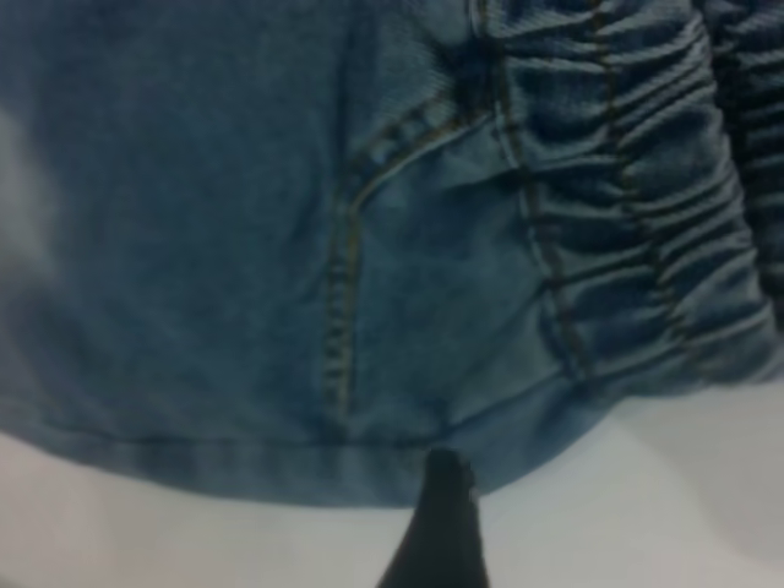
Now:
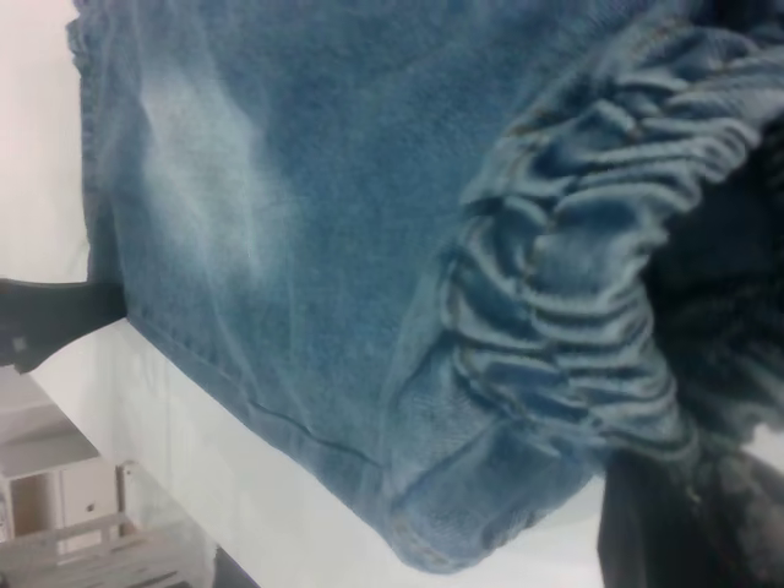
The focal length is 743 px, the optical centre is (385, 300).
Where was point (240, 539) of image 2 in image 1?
[47, 565]
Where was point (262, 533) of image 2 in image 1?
[69, 550]
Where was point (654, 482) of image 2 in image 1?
on the gripper
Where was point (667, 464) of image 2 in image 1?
on the gripper
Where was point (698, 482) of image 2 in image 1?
on the gripper
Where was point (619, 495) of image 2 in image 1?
on the gripper
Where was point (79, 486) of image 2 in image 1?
out of view
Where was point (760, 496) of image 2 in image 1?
on the gripper
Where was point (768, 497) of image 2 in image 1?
on the gripper
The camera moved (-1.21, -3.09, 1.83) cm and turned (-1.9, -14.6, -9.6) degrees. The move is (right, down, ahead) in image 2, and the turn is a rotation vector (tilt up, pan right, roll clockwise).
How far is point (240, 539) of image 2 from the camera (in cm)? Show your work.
Match in image 1: (47, 565)
Lens distortion: small
Without the rotation = (47, 565) rotated by (1.9, 14.6, 9.6) degrees = (224, 478)
Shift in y = 478 - 539 = -61 px
Pixels from centre = 478 - 300 = 178 px
Depth = (focal length * move down - pixels from centre * move ahead) / shift = (743 * (-3.09) - 178 * 1.83) / (-61) = (-2295.87 - 325.74) / (-61) = -2621.61 / (-61) = 43.0 cm
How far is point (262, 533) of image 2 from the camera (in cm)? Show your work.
Match in image 1: (69, 550)
Lens distortion: small
Without the rotation = (69, 550) rotated by (1.9, 14.6, 9.6) degrees = (245, 469)
Shift in y = 469 - 533 = -64 px
Pixels from centre = 469 - 300 = 169 px
Depth = (focal length * move down - pixels from centre * move ahead) / shift = (743 * (-3.09) - 169 * 1.83) / (-64) = (-2295.87 - 309.27) / (-64) = -2605.14 / (-64) = 40.7 cm
